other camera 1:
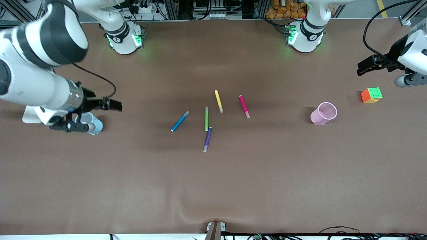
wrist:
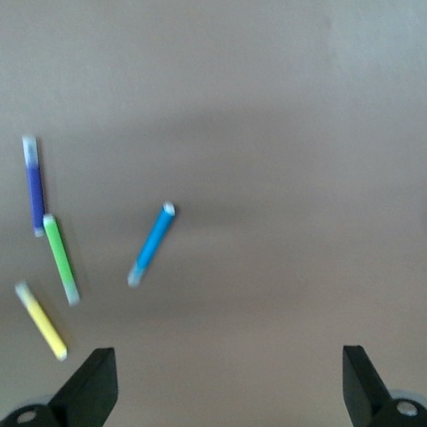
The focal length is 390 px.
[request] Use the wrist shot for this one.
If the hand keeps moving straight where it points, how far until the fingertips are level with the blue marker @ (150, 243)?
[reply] Approximately 35.4 cm.
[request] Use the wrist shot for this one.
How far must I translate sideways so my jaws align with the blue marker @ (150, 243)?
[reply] 12.6 cm left, roughly.
